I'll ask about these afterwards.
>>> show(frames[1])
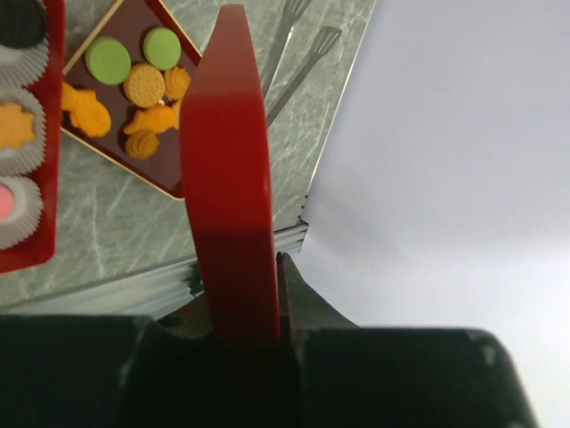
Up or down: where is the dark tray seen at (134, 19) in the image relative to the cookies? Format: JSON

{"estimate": "up"}

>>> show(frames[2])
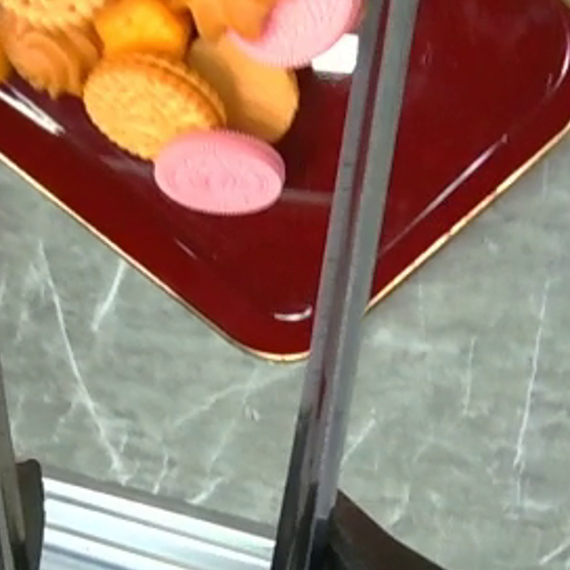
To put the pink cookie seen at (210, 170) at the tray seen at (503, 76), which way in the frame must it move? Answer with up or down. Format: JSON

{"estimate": "up"}

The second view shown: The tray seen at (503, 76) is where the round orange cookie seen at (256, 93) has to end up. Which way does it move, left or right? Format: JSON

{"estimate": "right"}

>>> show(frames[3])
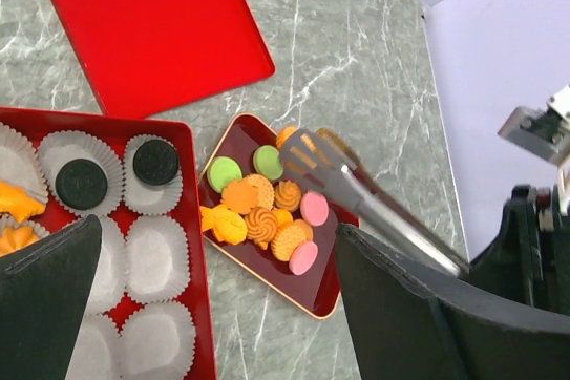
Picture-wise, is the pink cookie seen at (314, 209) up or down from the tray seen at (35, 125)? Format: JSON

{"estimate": "down"}

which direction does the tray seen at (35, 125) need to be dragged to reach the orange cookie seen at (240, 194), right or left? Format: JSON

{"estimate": "right"}

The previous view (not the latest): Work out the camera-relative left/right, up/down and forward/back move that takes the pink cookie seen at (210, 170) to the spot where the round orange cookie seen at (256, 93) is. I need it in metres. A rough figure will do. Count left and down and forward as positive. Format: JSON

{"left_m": -0.01, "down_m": -0.02, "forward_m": -0.02}

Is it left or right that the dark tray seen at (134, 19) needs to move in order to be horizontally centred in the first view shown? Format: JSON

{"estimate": "right"}

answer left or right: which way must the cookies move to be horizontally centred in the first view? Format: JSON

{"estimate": "right"}

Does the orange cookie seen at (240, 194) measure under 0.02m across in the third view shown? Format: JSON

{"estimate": false}

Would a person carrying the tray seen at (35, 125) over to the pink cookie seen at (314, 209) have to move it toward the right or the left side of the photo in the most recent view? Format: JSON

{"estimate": "right"}

